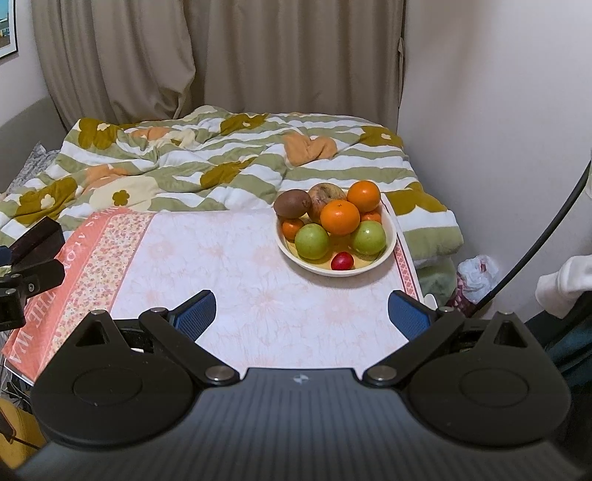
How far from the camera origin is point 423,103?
3.498ft

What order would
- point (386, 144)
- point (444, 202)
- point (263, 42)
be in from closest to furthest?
point (444, 202)
point (386, 144)
point (263, 42)

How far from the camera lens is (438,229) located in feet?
2.037

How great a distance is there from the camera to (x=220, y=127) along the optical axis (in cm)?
120.1

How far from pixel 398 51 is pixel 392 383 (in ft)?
4.948

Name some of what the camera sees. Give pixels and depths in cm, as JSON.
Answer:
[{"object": "brownish fruit", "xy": [326, 194], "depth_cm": 45.1}, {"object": "floral cloth", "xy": [229, 274], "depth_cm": 40.9}, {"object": "white bag", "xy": [476, 274], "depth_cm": 72.3}, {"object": "brown kiwi", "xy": [292, 203], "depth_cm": 42.5}, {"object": "small red fruit", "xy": [342, 261], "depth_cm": 39.3}]

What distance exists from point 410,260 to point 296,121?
104.6 centimetres

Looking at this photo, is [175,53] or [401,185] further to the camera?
[175,53]

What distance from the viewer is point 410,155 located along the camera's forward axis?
50.96 inches

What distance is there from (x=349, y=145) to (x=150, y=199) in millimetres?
792

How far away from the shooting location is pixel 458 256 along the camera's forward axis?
0.919 meters

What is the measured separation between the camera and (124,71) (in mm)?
1095

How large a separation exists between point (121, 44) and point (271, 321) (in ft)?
5.115

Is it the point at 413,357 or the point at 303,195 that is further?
the point at 303,195

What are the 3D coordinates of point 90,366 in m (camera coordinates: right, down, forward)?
(-0.053, 0.034, 0.048)

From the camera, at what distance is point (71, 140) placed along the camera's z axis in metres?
0.927

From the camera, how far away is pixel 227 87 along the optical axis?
53.40 inches

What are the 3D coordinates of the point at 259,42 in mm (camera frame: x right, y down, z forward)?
(-208, -974, 1194)
